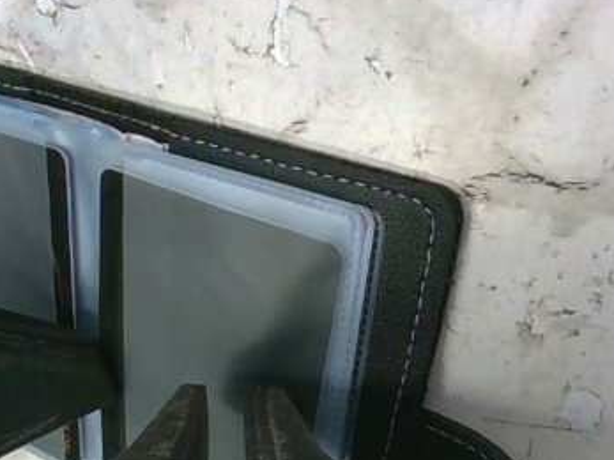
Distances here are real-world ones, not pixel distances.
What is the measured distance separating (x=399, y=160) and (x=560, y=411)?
4.9cm

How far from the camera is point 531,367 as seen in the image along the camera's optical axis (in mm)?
125

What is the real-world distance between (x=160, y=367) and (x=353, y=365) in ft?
0.159

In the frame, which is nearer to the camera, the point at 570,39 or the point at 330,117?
the point at 570,39

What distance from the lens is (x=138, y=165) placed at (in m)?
0.156

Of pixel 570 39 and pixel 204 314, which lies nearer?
pixel 570 39

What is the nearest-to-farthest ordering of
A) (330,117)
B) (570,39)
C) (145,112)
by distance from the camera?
(570,39)
(330,117)
(145,112)

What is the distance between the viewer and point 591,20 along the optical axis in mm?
107

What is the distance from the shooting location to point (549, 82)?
11.2cm

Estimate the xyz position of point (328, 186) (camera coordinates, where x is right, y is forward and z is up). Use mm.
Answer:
(3, 135, 7)

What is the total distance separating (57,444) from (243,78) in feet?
0.395

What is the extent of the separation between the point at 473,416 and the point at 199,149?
0.071 m

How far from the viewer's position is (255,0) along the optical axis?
0.135 m

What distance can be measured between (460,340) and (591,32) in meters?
0.052

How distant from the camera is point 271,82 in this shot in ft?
0.450

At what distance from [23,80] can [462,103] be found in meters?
0.101

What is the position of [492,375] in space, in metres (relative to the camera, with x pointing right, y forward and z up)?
(0.031, 0.129, -0.025)

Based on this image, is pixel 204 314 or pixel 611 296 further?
pixel 204 314

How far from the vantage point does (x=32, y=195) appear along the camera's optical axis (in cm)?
17.4

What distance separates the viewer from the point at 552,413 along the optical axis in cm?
12.5

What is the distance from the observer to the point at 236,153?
14.4cm

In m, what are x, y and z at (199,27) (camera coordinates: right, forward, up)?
(-0.020, 0.143, 0.037)

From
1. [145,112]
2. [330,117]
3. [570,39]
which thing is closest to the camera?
[570,39]
